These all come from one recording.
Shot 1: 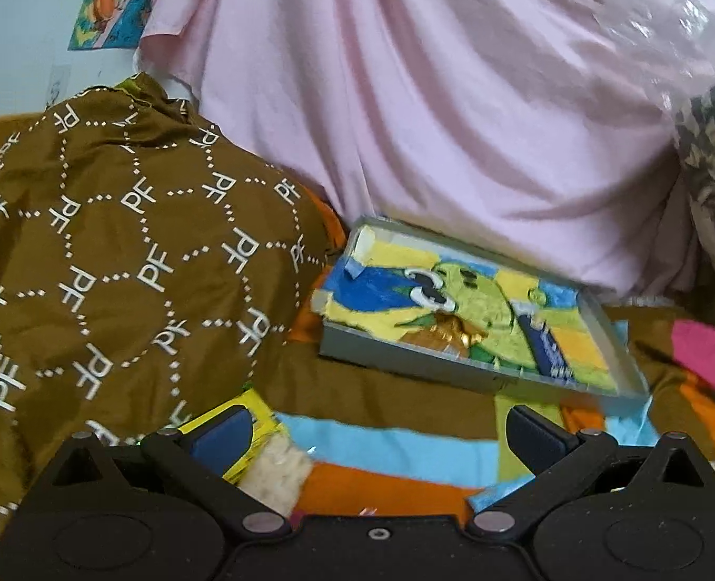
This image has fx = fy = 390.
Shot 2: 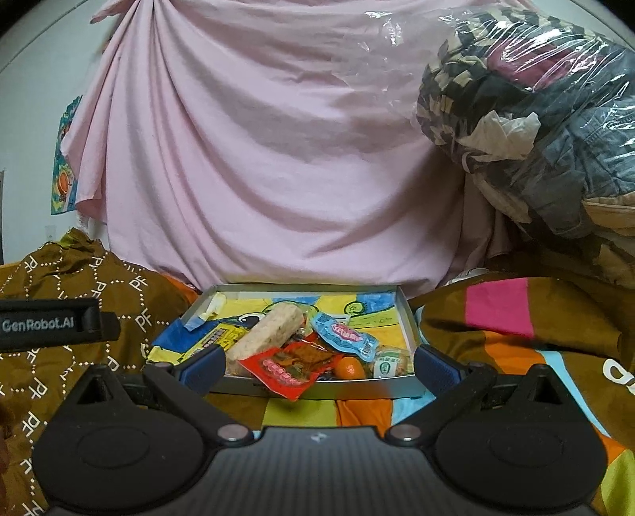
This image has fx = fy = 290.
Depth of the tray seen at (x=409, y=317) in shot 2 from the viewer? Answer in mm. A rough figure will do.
About 420 mm from the camera.
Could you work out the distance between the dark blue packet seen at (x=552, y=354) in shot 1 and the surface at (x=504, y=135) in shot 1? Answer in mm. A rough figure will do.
Roughly 299 mm in a straight line.
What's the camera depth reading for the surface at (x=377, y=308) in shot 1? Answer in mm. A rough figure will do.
408 mm from the camera.
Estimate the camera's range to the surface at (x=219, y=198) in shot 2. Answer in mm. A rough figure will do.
The camera is 528 mm from the surface at (x=219, y=198) in shot 2.
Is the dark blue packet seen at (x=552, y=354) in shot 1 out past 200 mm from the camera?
Yes
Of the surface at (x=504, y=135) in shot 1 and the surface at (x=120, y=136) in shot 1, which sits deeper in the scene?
The surface at (x=504, y=135) in shot 1.
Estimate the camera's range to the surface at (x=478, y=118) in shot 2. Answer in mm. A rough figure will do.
The depth is 287 mm.
